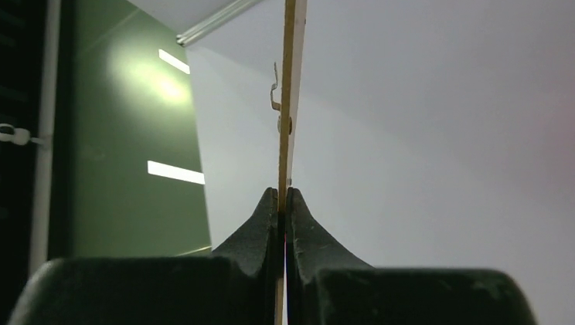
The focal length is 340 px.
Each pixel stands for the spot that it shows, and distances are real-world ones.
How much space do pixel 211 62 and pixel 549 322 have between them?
89.7 centimetres

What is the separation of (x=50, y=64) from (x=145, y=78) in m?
0.880

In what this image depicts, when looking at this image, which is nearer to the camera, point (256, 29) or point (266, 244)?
point (266, 244)

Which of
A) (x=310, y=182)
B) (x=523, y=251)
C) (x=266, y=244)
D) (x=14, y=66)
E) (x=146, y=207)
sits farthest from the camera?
(x=14, y=66)

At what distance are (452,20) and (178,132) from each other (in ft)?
3.240

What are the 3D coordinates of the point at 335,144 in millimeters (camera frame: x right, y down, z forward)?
(106, -40, 752)

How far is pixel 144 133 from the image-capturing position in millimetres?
1372

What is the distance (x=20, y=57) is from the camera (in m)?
1.936

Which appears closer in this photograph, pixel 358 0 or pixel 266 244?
pixel 266 244

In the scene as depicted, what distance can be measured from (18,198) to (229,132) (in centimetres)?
157.5

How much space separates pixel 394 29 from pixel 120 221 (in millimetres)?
1198

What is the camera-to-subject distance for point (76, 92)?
1.674m

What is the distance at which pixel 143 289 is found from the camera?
1.24 inches

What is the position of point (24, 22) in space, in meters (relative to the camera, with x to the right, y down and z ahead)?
(-1.604, -0.857, 1.984)

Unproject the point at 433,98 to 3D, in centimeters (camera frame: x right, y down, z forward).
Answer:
(29.9, -13.2, 68.2)

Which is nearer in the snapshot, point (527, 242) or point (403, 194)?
point (527, 242)

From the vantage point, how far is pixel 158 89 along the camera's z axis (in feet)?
4.568

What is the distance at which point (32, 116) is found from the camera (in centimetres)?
184.0

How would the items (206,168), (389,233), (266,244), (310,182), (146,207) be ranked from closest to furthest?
(266,244) < (389,233) < (310,182) < (206,168) < (146,207)

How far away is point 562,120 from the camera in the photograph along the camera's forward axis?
1.892ft

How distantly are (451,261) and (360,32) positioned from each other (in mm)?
536

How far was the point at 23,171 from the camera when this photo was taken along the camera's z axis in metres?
1.777

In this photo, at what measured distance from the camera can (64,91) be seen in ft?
5.692
